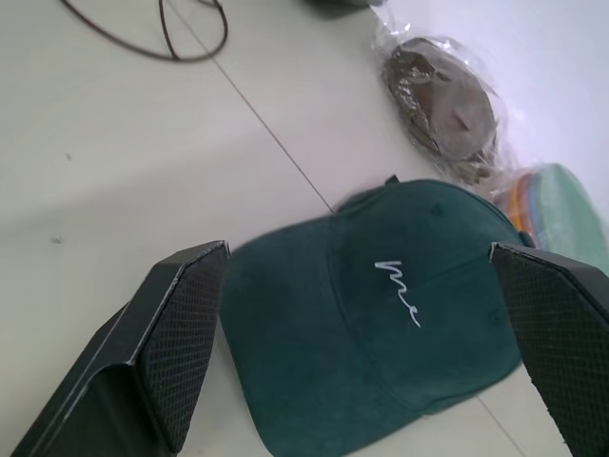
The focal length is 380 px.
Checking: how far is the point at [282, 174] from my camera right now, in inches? The point at [282, 174] sits about 14.0 inches away.
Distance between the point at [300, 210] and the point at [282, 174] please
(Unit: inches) They're about 1.5 inches apart.
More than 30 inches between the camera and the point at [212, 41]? no
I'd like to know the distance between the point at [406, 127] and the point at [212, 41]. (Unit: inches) I get 9.9 inches.
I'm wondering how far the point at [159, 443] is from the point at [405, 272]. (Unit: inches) 7.8 inches
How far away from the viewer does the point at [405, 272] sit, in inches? 9.4 inches.
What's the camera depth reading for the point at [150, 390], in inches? The camera is 2.4 inches from the point at [150, 390].
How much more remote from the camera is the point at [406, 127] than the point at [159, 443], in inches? Depth difference is 16.1 inches.
